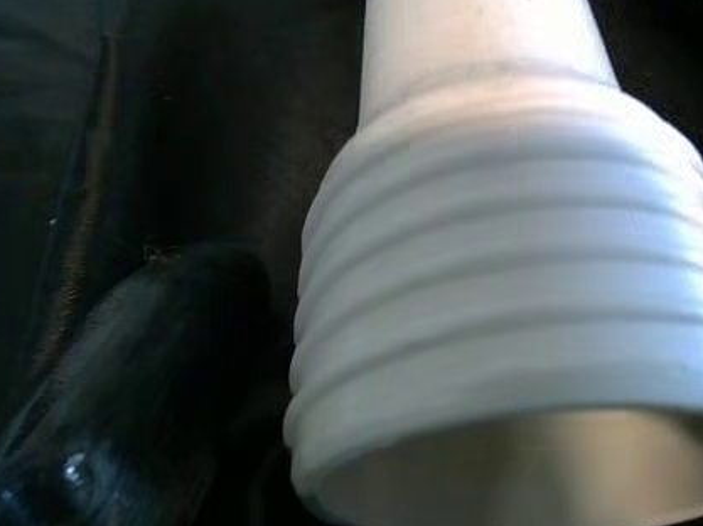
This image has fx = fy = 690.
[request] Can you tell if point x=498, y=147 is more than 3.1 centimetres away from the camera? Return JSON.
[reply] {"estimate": true}
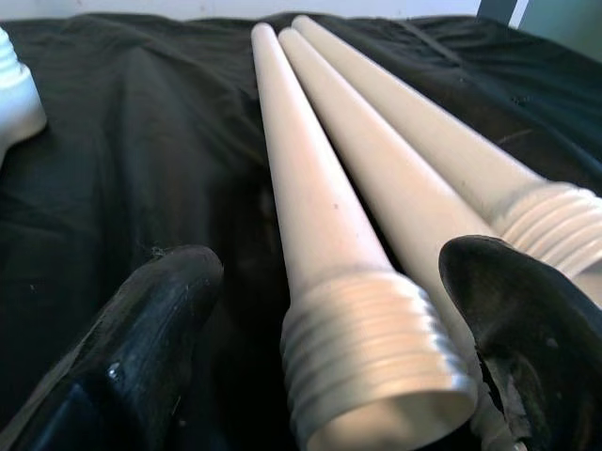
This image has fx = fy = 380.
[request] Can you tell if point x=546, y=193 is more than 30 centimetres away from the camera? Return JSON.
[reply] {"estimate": false}
